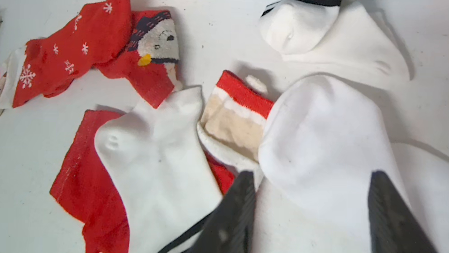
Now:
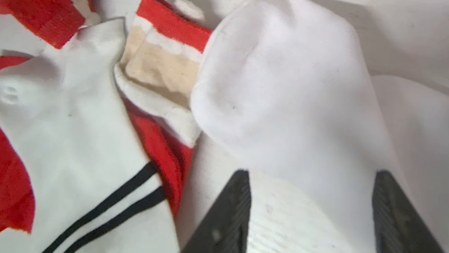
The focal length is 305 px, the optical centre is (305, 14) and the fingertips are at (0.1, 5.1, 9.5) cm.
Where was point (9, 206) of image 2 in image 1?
[104, 233]
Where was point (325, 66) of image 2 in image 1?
[357, 134]
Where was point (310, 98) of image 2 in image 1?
[346, 157]
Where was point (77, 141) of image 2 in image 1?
[165, 182]
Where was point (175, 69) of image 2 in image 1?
[242, 129]
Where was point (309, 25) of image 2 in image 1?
[346, 102]
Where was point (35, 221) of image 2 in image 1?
[130, 245]
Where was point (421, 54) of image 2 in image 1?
[426, 128]
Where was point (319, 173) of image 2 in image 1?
[352, 217]
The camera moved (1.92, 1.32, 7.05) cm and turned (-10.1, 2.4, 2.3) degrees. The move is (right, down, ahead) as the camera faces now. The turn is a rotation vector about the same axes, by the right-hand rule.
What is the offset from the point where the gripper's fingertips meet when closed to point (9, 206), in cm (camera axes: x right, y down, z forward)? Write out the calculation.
Match in image 1: (104, 233)
Lens distortion: small
Without the rotation = (104, 233) rotated by (10.1, -2.4, -2.3) degrees = (115, 172)
Parallax in x = 115 − 9 = 106 px
Pixels from centre = 115 − 305 = -190 px
Depth = (focal length × move right − pixels from centre × move ahead) ÷ parallax = (305 × 1.92 − (-190) × 7.05) ÷ 106 = (585.6 − (-1339.5)) ÷ 106 = 1925.1 ÷ 106 = 18.2 cm
Right of the camera ≈ -17.8 cm
Down from the camera ≈ 10.7 cm
Offset = (right, down, depth) − fingertips = (-17.8, 10.7, 18.2) − (0.1, 5.1, 9.5) = (-17.9, 5.6, 8.7) cm
Would closing now pinch that exact spot? no
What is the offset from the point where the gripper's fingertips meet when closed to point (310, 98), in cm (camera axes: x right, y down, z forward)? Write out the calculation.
Match in image 1: (346, 157)
Lens distortion: small
Without the rotation = (346, 157) rotated by (10.1, -2.4, -2.3) degrees = (335, 94)
Parallax in x = 335 − 310 = 25 px
Pixels from centre = 335 − 305 = 30 px
Depth = (focal length × move right − pixels from centre × move ahead) ÷ parallax = (305 × 1.92 − 30 × 7.05) ÷ 25 = (585.6 − 211.5) ÷ 25 = 374.1 ÷ 25 = 15.0 cm
Right of the camera ≈ 0.2 cm
Down from the camera ≈ 3.9 cm
Offset = (right, down, depth) − fingertips = (0.2, 3.9, 15.0) − (0.1, 5.1, 9.5) = (0.1, -1.2, 5.5) cm
Would closing now pinch that exact spot? no
